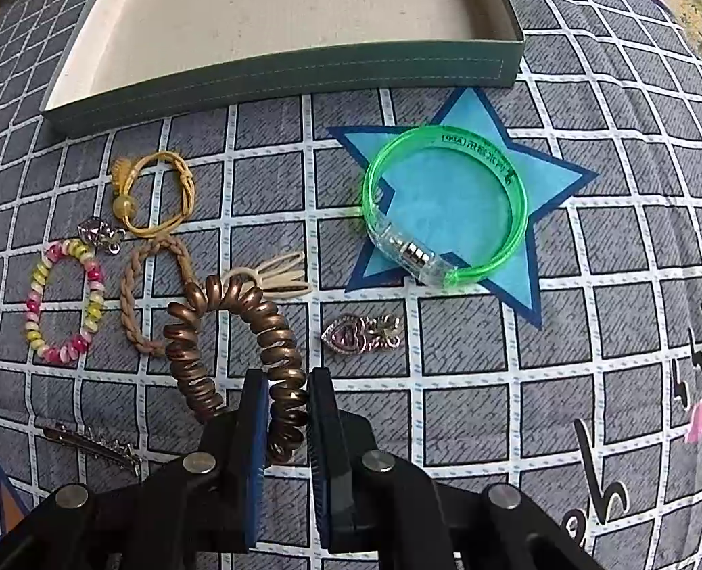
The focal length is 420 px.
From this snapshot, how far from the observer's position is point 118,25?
254 mm

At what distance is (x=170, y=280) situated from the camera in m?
0.195

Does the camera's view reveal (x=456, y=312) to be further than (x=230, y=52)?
No

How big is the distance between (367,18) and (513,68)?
96 mm

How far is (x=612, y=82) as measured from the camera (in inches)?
7.68

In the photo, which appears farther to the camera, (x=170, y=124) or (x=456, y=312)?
(x=170, y=124)

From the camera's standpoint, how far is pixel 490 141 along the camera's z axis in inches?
7.14

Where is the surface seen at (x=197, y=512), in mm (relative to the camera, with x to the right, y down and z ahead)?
(-26, 41, 62)

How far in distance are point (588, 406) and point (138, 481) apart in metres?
0.216

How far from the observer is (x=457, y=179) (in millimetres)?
192

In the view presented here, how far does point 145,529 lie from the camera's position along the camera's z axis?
51mm

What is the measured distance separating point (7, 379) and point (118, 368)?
0.093m

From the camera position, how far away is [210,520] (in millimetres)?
61

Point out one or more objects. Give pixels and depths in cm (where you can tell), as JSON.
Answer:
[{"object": "cream clip", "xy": [275, 280], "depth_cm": 18.7}, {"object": "green bangle", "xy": [444, 216]}, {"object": "yellow cord bracelet", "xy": [153, 192]}, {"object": "heart charm", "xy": [360, 337], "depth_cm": 17.6}, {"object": "spiked silver hair clip", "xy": [92, 442], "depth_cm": 17.2}, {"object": "brown spiral hair tie", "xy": [228, 351]}]

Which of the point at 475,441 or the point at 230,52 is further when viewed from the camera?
the point at 230,52

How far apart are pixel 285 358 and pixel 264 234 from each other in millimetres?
85

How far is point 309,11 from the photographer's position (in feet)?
0.738

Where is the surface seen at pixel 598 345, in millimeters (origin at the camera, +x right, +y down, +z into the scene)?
(116, 27, 166)
